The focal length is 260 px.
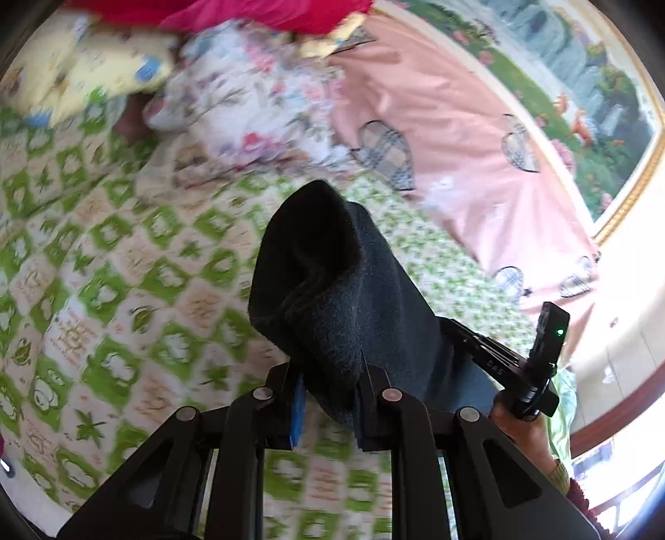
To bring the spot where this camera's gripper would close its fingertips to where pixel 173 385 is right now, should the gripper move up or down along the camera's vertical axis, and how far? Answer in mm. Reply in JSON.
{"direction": "down", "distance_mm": 42}

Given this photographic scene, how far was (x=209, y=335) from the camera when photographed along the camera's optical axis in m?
0.193

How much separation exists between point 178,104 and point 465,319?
2.123ft

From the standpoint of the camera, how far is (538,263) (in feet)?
2.033

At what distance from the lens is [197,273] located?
21.5 centimetres

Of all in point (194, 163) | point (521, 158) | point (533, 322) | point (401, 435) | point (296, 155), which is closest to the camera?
point (401, 435)

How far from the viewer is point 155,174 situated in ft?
0.728

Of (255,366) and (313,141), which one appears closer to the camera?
(255,366)

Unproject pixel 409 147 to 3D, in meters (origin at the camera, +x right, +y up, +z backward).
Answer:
(0.191, 0.305, -0.517)

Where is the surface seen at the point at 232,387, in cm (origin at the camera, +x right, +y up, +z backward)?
(-7.5, -8.6, -18.0)

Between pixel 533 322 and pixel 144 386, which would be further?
pixel 533 322

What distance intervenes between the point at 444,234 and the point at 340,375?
2.001 ft

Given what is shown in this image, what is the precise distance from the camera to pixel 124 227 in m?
0.181

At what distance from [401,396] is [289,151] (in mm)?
411

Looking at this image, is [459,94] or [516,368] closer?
[516,368]

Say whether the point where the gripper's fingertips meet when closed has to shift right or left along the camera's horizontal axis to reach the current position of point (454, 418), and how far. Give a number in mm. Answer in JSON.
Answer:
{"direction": "right", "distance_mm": 40}

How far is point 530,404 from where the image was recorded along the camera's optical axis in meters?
0.176

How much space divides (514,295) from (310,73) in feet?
2.858

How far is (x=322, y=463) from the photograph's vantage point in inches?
6.99

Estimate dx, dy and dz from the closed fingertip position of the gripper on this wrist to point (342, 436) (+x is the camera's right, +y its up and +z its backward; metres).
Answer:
(0.015, -0.111, -0.074)

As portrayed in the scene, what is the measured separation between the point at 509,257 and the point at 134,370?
85.3 centimetres

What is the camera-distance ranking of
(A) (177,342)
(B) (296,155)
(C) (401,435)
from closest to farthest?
(C) (401,435) → (A) (177,342) → (B) (296,155)

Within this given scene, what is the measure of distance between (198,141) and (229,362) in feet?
0.783

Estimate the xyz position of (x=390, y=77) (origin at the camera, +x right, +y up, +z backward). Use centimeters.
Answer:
(14.0, 44.1, -42.0)

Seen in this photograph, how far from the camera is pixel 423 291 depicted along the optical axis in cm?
45.9

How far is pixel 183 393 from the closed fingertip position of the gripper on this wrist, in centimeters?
11.7

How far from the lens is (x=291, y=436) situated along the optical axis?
6.4 cm
